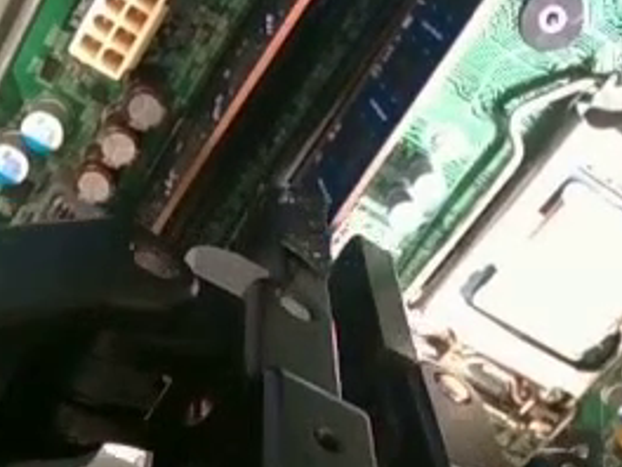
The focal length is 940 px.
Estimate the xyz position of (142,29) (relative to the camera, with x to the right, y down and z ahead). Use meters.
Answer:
(-0.029, -0.035, 0.161)

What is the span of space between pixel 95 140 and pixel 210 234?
2.8 cm

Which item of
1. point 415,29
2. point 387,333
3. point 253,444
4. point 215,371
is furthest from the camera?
point 415,29

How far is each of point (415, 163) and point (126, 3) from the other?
0.208 ft

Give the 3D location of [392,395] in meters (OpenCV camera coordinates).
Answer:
(0.011, 0.022, 0.124)

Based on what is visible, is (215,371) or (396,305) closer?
(215,371)

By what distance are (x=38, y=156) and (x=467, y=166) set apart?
0.08 meters

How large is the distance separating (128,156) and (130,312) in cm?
7.5

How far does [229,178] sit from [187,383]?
0.244 ft

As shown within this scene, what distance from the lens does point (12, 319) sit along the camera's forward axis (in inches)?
3.54

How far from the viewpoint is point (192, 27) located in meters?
0.17

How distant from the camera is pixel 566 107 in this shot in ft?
0.60

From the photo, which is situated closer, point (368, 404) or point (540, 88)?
point (368, 404)

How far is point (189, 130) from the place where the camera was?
168 mm

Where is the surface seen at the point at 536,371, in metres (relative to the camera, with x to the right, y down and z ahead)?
(0.050, 0.031, 0.208)

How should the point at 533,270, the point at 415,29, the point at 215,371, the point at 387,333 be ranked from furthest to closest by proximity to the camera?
the point at 533,270 → the point at 415,29 → the point at 387,333 → the point at 215,371

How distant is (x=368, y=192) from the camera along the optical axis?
18.9 cm

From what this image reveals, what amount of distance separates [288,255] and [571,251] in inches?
3.33

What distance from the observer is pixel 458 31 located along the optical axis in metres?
0.17

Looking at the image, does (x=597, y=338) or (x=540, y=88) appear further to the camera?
(x=597, y=338)

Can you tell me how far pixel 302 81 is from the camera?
172 millimetres

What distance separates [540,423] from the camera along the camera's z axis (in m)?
0.22

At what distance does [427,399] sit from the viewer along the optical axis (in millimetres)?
118
